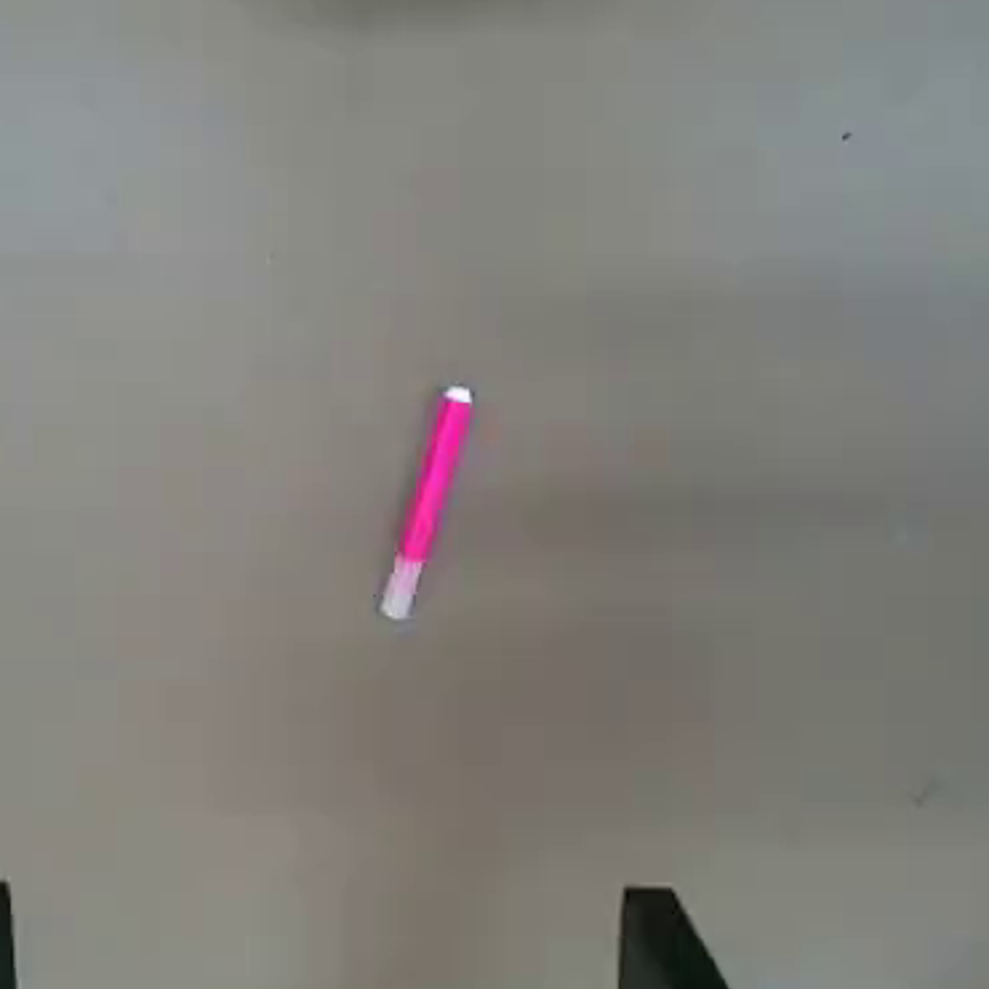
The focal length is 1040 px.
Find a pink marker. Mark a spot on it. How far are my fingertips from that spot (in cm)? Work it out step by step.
Where the fingertips would meet: at (323, 902), depth ≈ 15.6 cm
Pink marker: at (459, 403), depth ≈ 54.9 cm
Forward = object depth − fingertip depth = 54.9 − 15.6 = 39.3 cm
Right of the fingertips ≈ 5.2 cm
Down from the fingertips ≈ -13.7 cm
Straight-line distance = √(forward² + right² + down²) = √(39.3² + 5.2² + (-13.7)²) = 41.9 cm
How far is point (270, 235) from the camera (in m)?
0.528
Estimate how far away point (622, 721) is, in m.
0.620
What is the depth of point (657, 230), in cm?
53.6
